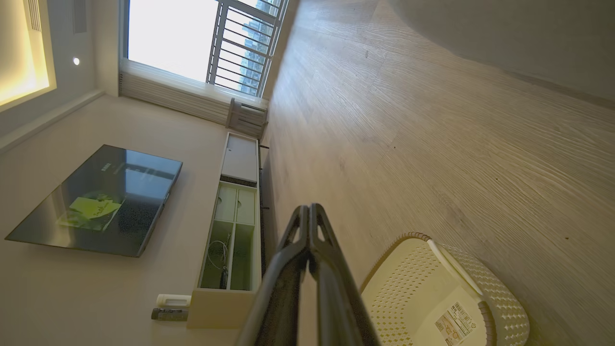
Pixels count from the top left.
Hey, which is nearer the camera, the wall television near column 96, row 199 or the point at column 523, row 253? -> point at column 523, row 253
I'm checking: the point at column 137, row 251 further than 100 cm from the camera? (yes/no) -> Yes.
How far into the scene is the point at column 191, row 89, counting from the camera? Measure in cm. Digits only. -> 359
distance from camera to the point at column 112, row 56? Measure in cm. Digits only. -> 337
